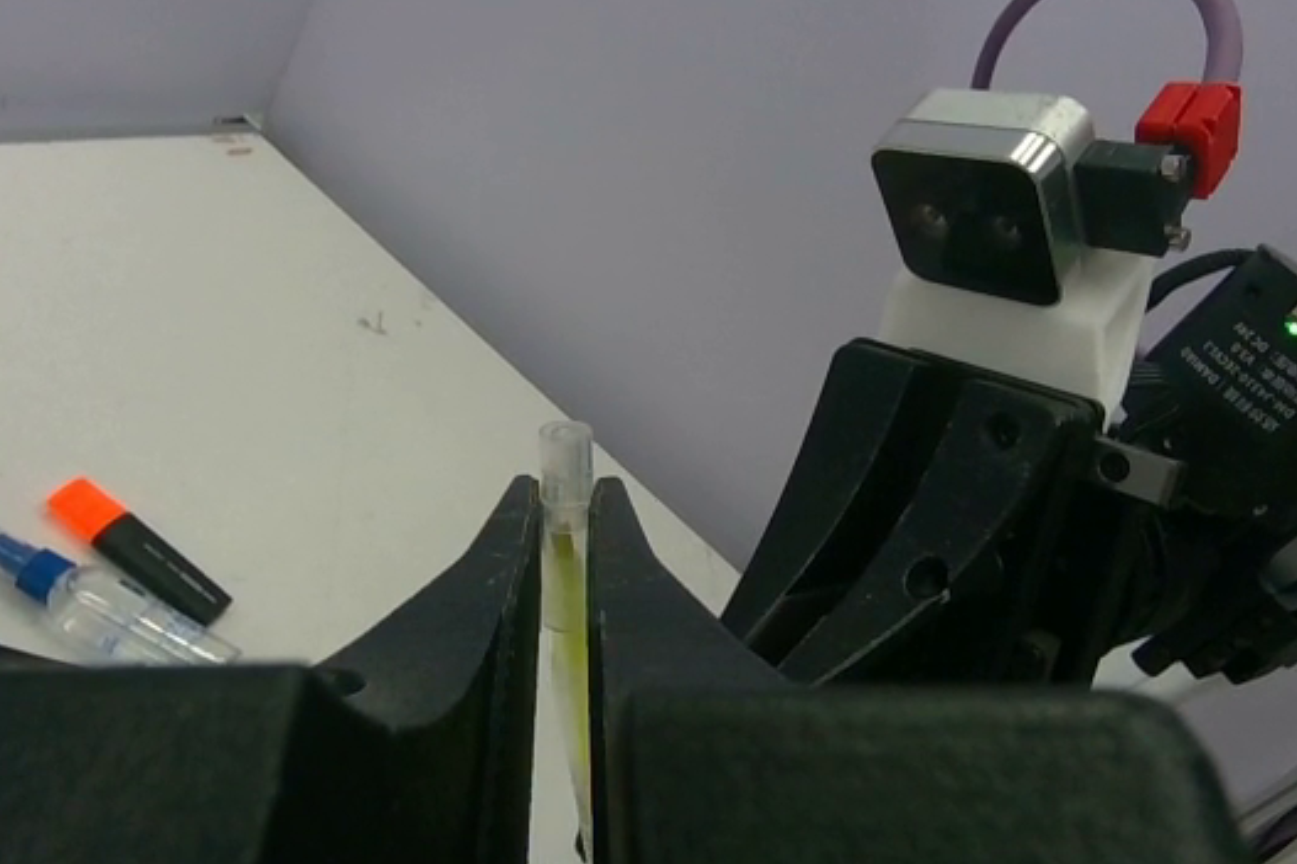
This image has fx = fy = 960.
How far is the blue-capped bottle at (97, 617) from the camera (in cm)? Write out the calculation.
Actual size ≈ 3.6 cm
Endpoints: (79, 647), (122, 579)
Size in pixels = √((122 − 79)² + (647 − 579)²) = 80 px
Depth = focal length × actual size ÷ size in pixels = 960 × 3.6 ÷ 80 = 43.2 cm
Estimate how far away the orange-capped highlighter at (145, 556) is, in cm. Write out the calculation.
Actual size ≈ 10.7 cm
Endpoints: (59, 489), (221, 614)
Size in pixels = √((221 − 59)² + (614 − 489)²) = 205 px
Depth = focal length × actual size ÷ size in pixels = 960 × 10.7 ÷ 205 = 50.1 cm
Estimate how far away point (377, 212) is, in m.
0.931
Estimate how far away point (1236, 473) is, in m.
0.237
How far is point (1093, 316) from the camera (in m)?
0.199
